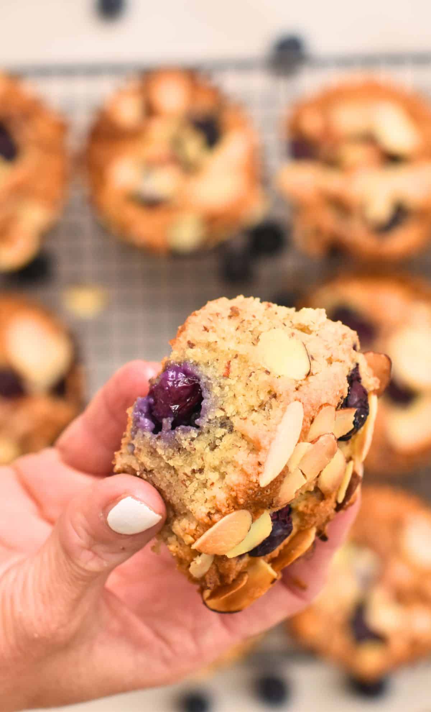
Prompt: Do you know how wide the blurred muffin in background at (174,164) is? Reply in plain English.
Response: The breadth of the blurred muffin in background at (174,164) is about 0.070 metres.

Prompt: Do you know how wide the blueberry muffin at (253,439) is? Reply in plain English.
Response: The breadth of the blueberry muffin at (253,439) is about 0.064 metres.

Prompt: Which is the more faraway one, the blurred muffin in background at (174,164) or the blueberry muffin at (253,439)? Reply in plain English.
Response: For the blurred muffin in background at (174,164) versus the blueberry muffin at (253,439), the deeper object is the blurred muffin in background.

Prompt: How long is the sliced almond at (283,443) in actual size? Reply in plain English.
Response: Tip to tip, the sliced almond at (283,443) measures about 0.018 metres.

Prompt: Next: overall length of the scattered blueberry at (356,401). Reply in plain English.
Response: Tip to tip, the scattered blueberry at (356,401) measures about 0.016 metres.

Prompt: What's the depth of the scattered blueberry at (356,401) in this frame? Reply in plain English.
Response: In this image, the depth of the scattered blueberry at (356,401) is roughly 0.222 metres.

